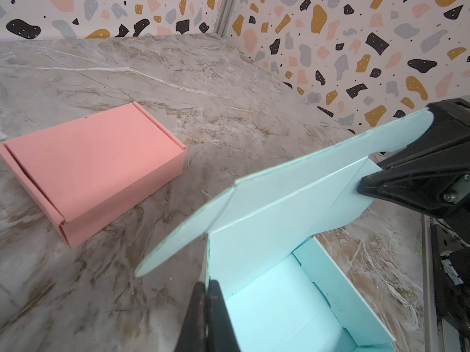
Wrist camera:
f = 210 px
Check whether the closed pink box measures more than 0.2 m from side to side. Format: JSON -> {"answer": false}
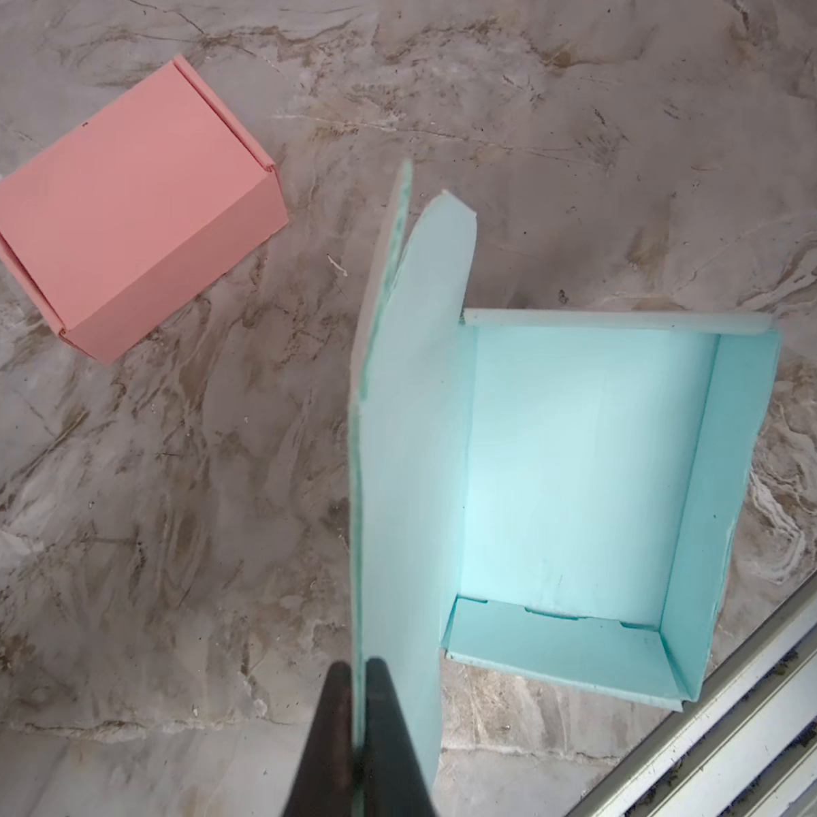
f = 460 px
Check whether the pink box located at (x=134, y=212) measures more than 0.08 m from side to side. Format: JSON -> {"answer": true}
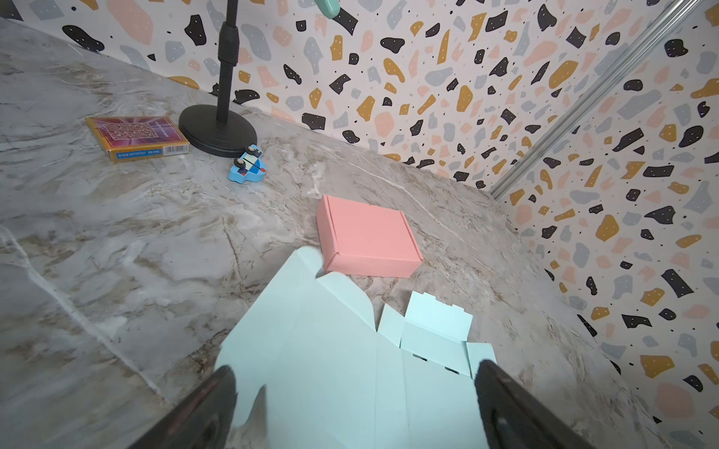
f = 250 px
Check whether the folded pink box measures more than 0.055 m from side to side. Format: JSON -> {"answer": true}
